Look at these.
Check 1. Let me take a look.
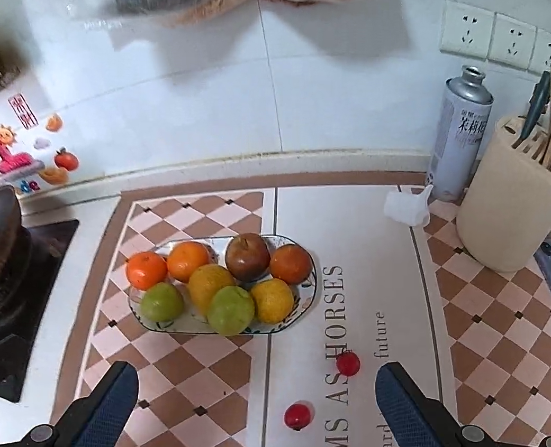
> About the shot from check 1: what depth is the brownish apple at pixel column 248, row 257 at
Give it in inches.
17.0 in
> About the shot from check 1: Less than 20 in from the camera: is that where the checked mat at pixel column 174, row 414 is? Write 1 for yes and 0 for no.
1
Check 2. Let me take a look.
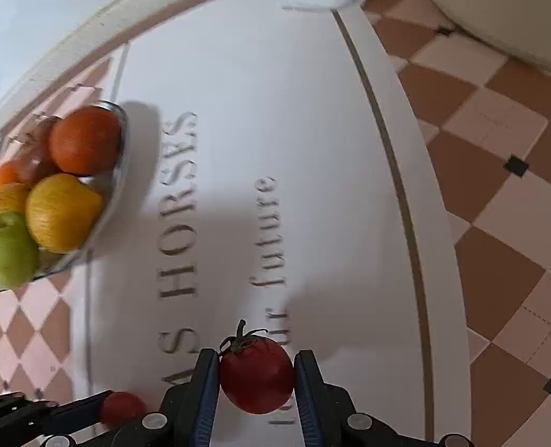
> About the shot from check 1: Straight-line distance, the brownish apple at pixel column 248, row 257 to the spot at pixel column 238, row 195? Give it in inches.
7.8 in
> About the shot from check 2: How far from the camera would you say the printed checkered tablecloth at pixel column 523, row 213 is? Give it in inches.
5.6 in
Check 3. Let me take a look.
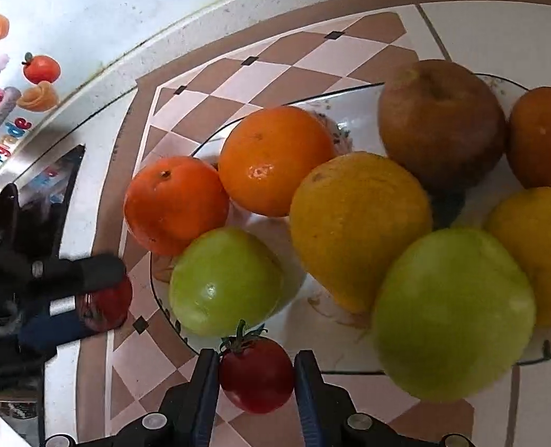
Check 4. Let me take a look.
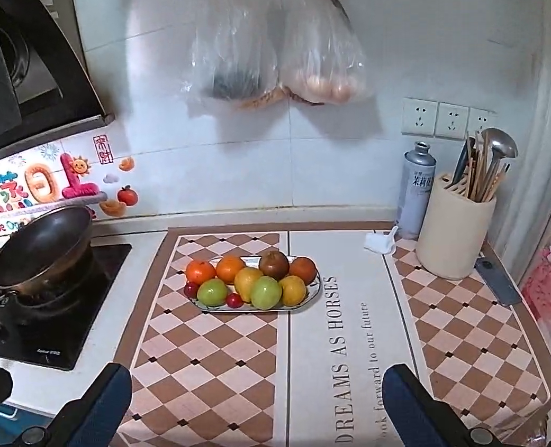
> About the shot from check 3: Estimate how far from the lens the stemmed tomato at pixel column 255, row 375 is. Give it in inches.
4.2 in
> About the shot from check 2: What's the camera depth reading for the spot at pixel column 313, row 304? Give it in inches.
6.4 in
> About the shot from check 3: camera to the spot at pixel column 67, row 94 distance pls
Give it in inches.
15.1 in
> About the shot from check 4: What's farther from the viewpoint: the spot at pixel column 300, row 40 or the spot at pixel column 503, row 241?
The spot at pixel column 503, row 241
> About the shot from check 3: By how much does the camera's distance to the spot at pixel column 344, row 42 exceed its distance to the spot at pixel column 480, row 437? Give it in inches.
5.2 in
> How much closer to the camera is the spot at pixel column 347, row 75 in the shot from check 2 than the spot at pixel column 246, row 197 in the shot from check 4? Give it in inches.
25.4 in
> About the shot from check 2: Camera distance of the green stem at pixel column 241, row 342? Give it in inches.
4.4 in
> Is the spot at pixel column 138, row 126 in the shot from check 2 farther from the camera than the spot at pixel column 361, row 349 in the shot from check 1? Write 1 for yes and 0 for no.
0
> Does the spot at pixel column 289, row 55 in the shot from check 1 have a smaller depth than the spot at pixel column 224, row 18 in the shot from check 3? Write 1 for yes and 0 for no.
0
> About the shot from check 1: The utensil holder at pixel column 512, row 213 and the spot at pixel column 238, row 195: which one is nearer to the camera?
The utensil holder at pixel column 512, row 213
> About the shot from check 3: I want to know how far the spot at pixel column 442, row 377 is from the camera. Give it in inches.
3.1 in
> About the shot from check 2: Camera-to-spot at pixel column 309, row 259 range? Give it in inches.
6.8 in
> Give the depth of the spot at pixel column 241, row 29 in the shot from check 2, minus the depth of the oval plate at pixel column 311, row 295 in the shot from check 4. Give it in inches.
-14.6 in
